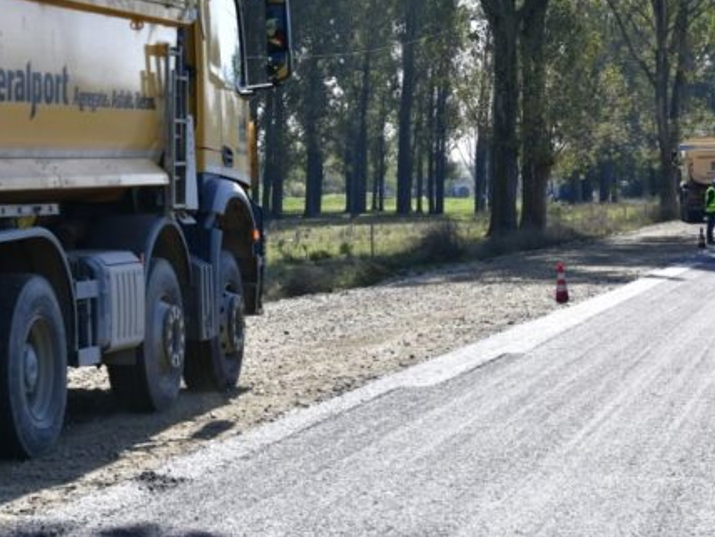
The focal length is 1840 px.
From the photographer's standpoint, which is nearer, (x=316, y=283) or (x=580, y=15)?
(x=316, y=283)

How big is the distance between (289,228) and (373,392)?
48.8 metres

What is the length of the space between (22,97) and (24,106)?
6 cm

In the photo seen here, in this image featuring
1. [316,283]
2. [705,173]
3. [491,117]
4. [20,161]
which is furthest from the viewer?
[705,173]

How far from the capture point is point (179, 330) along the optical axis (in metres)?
14.0

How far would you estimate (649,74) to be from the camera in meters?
64.7

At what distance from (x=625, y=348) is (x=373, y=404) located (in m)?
5.01

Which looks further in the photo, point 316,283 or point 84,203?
point 316,283

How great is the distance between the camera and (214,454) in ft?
37.3

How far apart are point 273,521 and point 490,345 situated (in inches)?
380

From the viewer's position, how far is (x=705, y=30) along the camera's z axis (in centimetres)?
6603

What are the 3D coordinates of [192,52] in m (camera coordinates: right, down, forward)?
(-1.30, -1.70, 14.52)

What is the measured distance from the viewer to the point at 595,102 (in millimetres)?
47577

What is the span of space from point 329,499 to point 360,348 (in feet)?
29.2

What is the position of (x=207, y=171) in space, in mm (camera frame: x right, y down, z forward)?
(-1200, -778, 14803)

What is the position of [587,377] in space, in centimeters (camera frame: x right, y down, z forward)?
(194, 92, 1558)

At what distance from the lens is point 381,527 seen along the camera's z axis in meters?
8.92

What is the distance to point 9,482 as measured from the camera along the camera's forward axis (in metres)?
10.6

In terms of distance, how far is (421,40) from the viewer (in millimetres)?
74339

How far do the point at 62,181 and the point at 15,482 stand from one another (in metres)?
2.19

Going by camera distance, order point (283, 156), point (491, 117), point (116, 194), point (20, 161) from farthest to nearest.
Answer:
point (283, 156) > point (491, 117) > point (116, 194) > point (20, 161)

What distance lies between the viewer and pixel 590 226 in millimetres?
51426
